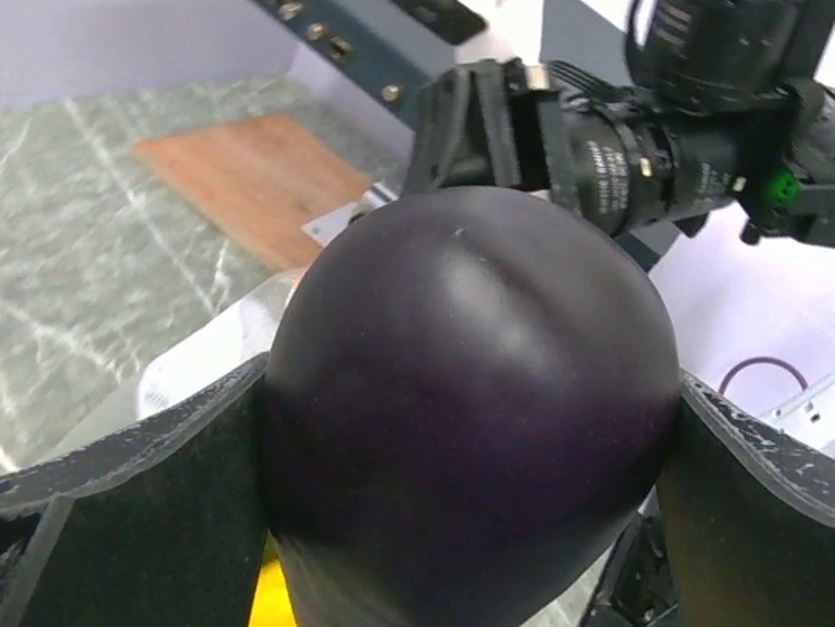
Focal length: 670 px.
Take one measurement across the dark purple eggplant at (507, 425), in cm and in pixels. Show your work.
True size ≈ 7.0 cm
Edges: (263, 425), (670, 425)
Size in pixels = 670 - 263 = 407 px
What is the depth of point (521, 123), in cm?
26.2
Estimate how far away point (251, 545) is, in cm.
11.5
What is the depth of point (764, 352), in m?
0.836
